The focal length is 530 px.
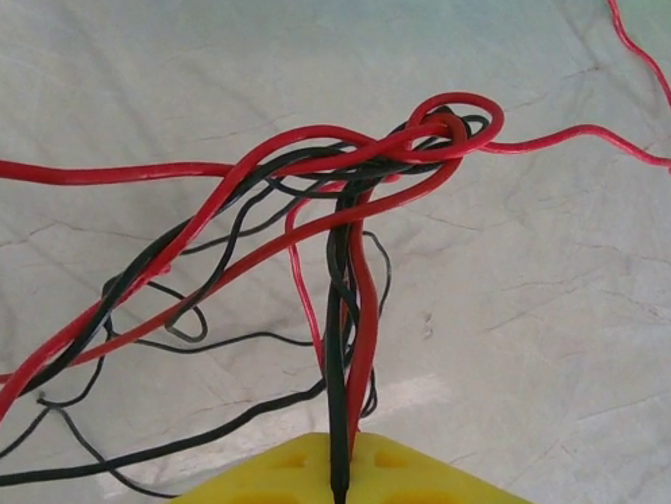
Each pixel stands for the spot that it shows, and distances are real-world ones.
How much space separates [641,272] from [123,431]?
27.5 cm

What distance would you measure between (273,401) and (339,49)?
0.152m

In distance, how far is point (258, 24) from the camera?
0.697ft

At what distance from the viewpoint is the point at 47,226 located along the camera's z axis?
0.632ft

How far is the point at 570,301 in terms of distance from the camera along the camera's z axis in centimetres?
27.7

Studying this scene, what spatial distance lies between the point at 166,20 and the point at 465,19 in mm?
131

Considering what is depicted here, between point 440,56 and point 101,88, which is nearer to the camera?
point 101,88

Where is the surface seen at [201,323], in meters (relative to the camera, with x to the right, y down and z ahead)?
(-0.054, 0.029, 0.214)

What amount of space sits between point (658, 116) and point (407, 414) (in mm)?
210

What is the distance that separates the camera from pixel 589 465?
291mm

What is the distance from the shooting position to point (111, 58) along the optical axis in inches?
7.70

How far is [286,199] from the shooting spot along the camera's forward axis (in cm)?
22.2

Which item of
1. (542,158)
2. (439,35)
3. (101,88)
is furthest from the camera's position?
(542,158)

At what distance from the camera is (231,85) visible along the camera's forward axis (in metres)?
0.211

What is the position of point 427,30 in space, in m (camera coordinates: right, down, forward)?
(0.041, -0.099, 0.237)

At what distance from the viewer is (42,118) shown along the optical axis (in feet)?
0.623
